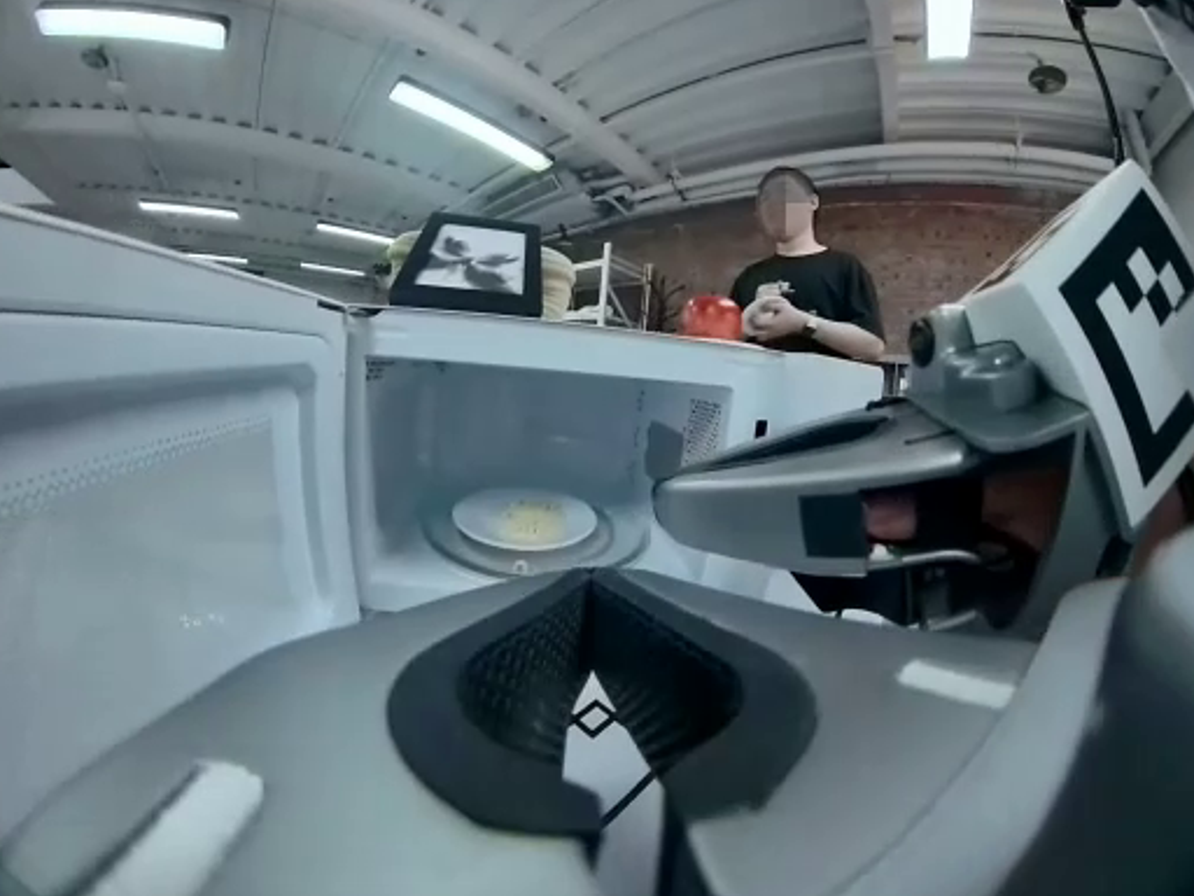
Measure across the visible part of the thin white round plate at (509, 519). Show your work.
True size ~ 15.0 cm
Edges: (453, 515), (595, 525)
Size in the image = sqrt((595 - 453)**2 + (525 - 515)**2) = 142 px
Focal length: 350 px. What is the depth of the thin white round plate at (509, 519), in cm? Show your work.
Depth = focal length * true size / size in the image = 350 * 15.0 / 142 = 37.0 cm
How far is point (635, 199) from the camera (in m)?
2.906
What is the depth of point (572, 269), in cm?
40.0
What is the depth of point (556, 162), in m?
2.713
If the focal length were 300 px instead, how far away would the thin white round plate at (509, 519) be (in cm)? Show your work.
Depth = focal length * true size / size in the image = 300 * 15.0 / 142 = 31.7 cm
